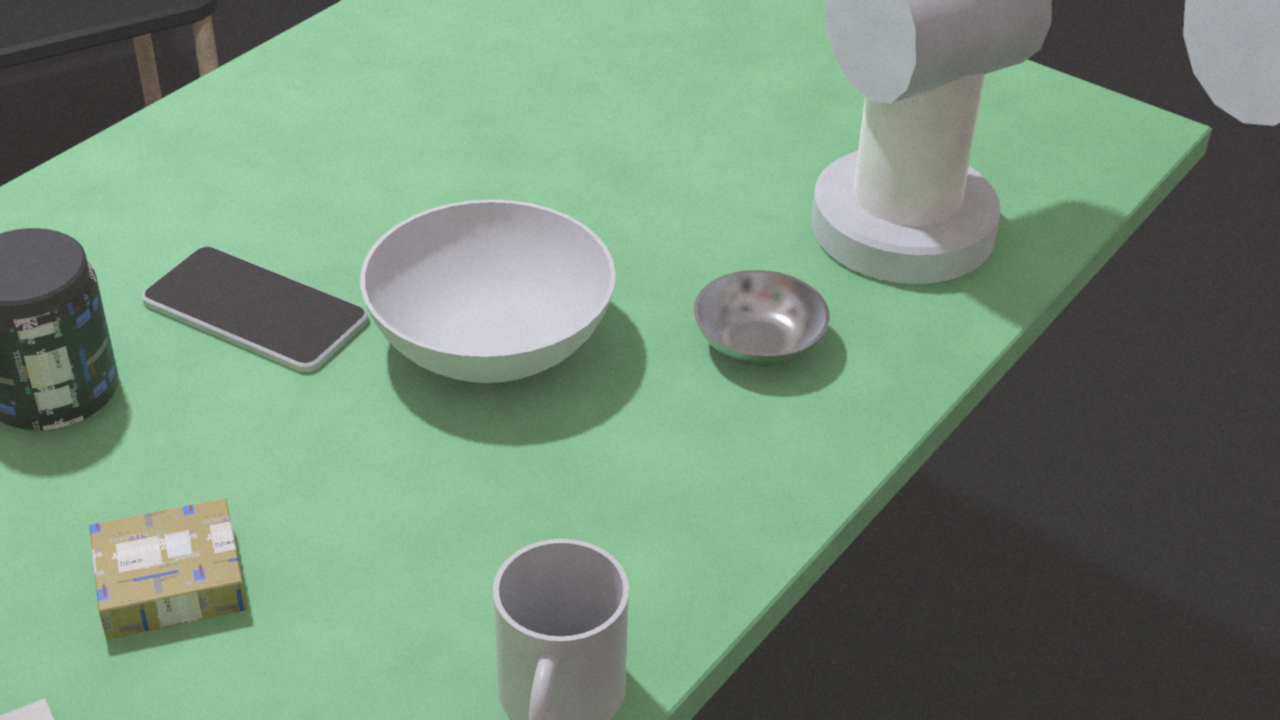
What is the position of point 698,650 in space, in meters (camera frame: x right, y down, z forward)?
(0.035, 0.173, 1.038)

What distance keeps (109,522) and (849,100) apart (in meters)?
0.741

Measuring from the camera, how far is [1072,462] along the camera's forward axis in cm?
243.2

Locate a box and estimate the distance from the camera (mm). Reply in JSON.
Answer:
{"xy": [166, 568], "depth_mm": 1042}

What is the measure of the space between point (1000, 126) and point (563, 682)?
73.1 cm

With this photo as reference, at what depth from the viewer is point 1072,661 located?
2.161m

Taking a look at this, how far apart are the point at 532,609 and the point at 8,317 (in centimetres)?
38.6

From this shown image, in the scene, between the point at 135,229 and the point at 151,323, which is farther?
the point at 135,229

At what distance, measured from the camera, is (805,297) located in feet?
4.136

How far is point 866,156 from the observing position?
1.298m

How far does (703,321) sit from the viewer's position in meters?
1.242

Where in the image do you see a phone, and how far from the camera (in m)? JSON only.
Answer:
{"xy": [256, 308], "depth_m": 1.257}

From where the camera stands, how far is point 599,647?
0.947 meters

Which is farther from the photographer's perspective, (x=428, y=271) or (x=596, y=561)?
(x=428, y=271)

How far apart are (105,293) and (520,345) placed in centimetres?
31.1

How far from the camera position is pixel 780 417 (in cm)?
119.6

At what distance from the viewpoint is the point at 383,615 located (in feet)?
3.453

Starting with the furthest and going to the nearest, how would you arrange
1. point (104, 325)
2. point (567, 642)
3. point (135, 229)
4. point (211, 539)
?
point (135, 229) > point (104, 325) > point (211, 539) > point (567, 642)

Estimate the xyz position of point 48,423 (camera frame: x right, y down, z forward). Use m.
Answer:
(-0.391, 0.042, 1.156)
